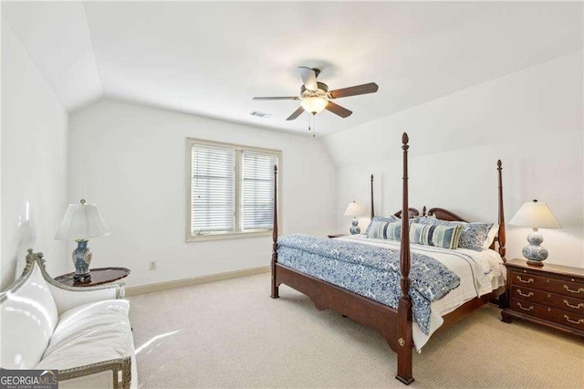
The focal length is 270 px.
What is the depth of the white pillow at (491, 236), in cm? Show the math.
Endpoints: (497, 224), (485, 249)
Actual span ≈ 35.7 cm
Apparent span = sqrt((497 - 485)^2 + (249 - 224)^2) = 28 px
Distance from the camera = focal length * actual span / apparent span = 270 * 35.7 / 28 = 344.2 cm
